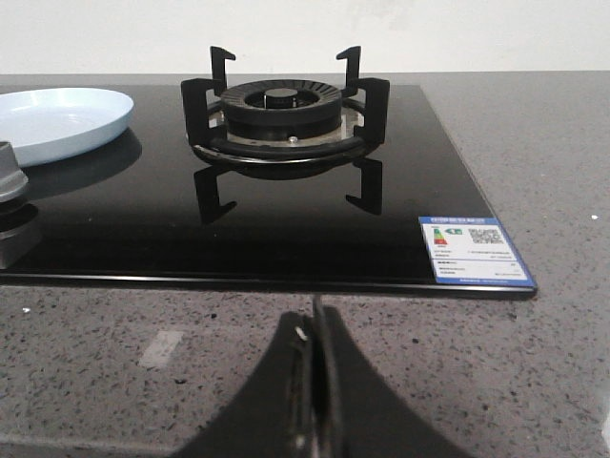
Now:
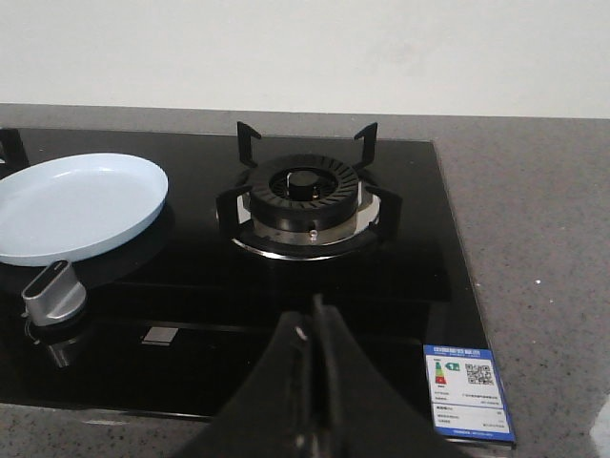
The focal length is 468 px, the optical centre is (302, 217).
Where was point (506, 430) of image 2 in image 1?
[524, 278]
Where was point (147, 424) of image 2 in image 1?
[87, 291]
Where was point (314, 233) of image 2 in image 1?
[293, 139]
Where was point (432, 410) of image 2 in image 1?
[432, 265]
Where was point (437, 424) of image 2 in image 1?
[439, 275]
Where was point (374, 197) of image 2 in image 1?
[358, 115]
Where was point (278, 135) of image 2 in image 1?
hidden
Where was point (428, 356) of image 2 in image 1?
[424, 224]
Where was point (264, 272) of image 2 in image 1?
[237, 172]
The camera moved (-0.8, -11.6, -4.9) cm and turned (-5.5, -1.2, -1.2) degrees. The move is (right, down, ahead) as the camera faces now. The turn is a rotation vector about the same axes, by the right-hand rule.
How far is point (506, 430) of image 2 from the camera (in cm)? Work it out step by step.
In image 1: (524, 278)
Lens distortion: small
Without the rotation = (524, 278) rotated by (5.5, 1.2, 1.2) degrees = (533, 238)
Parallax in y = 238 - 430 = -192 px
Pixels from centre = 238 - 217 = 21 px
Depth = (focal length * move down - pixels from centre * move ahead) / parallax = (468 * (-11.6) - 21 * (-4.9)) / (-192) = (-5428.8 - (-102.9)) / (-192) = -5325.9 / (-192) = 27.7 cm
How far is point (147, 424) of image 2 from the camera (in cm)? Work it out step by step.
In image 1: (87, 291)
Lens distortion: small
Without the rotation = (87, 291) rotated by (5.5, 1.2, 1.2) degrees = (100, 241)
Parallax in y = 241 - 424 = -183 px
Pixels from centre = 241 - 217 = 24 px
Depth = (focal length * move down - pixels from centre * move ahead) / parallax = (468 * (-11.6) - 24 * (-4.9)) / (-183) = (-5428.8 - (-117.6)) / (-183) = -5311.2 / (-183) = 29.0 cm
